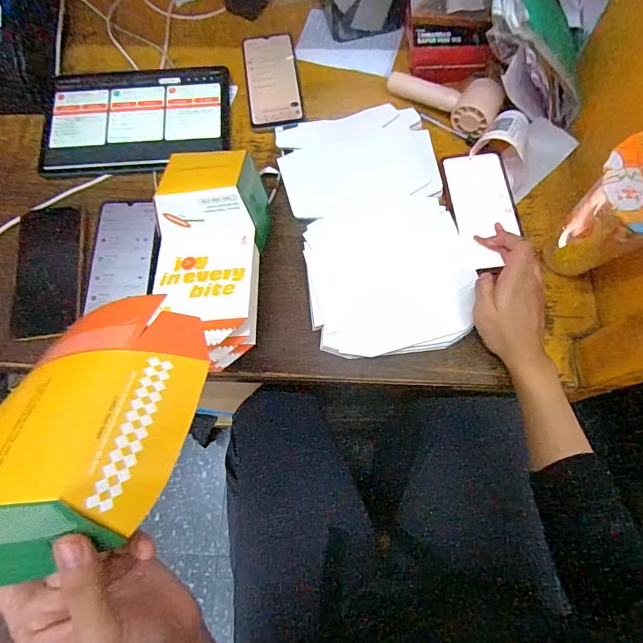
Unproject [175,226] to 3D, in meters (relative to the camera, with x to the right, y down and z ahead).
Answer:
(-0.161, -0.105, 0.468)

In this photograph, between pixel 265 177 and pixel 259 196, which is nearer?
pixel 259 196

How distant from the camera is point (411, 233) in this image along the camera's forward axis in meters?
0.521

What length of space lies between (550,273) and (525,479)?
0.257 m

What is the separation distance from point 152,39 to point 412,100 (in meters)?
0.398

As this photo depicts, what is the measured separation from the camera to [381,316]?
490mm

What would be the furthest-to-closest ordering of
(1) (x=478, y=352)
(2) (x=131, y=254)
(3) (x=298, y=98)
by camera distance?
(3) (x=298, y=98)
(2) (x=131, y=254)
(1) (x=478, y=352)

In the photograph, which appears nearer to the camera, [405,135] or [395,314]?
[395,314]

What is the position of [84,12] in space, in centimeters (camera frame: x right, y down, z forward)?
(-35.8, -46.7, 64.4)

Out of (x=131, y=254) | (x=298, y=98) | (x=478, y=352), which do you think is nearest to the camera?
(x=478, y=352)

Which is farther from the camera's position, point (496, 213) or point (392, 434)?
point (392, 434)

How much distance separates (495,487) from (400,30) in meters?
0.646

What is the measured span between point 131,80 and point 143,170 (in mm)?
151

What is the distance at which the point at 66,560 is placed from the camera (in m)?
0.198

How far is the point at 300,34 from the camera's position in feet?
2.099

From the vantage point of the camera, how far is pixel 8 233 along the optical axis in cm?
53.6

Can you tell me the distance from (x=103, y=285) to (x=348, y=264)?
0.296 metres

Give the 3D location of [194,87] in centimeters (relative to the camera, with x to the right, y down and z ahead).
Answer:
(-17.8, -32.9, 59.9)

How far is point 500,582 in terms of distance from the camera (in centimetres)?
50.1

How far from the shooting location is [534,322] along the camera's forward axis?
1.423ft

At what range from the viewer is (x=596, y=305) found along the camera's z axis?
0.491 m

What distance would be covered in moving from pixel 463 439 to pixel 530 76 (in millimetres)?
449

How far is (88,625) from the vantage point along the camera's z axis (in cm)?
20.6
